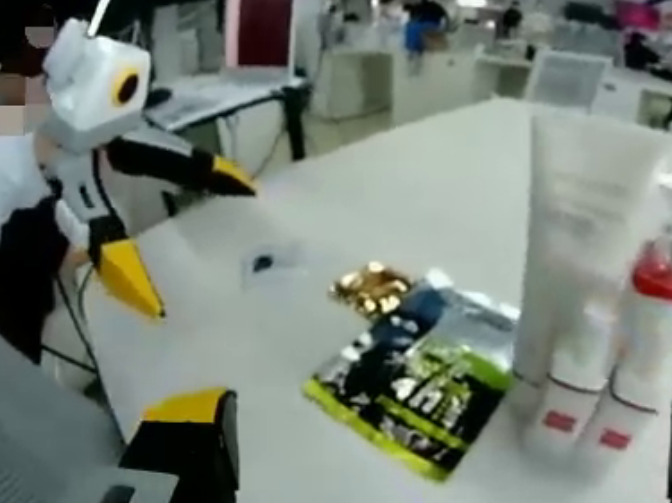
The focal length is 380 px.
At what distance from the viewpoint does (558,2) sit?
3.054m

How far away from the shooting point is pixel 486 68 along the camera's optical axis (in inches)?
87.39

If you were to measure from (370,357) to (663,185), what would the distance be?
0.220m

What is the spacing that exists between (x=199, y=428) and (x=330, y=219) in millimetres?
386

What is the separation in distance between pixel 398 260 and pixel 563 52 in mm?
1578

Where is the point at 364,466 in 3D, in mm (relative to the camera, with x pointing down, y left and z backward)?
(128, -9, -202)

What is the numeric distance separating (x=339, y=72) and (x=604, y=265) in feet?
11.904

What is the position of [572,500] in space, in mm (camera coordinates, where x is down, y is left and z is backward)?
(145, -116, -147)

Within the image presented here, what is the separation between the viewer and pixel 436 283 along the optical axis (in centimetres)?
32.9

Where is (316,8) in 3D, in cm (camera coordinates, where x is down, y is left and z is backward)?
(-271.1, 40.8, -369.9)

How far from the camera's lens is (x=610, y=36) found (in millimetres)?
2674

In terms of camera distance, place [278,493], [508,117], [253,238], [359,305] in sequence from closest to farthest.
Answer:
[278,493], [359,305], [253,238], [508,117]

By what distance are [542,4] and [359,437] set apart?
186.07 inches

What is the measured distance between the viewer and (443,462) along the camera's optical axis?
191mm

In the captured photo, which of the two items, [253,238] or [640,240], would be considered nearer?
[640,240]

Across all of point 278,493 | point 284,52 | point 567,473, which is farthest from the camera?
point 284,52

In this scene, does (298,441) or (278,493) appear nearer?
(278,493)

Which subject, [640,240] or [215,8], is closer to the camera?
[640,240]

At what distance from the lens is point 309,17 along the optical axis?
12.017 feet

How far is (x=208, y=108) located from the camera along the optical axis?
580 mm

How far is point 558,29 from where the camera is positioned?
3.090 m

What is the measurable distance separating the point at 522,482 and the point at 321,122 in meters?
3.688

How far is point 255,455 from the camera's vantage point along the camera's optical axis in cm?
21.7
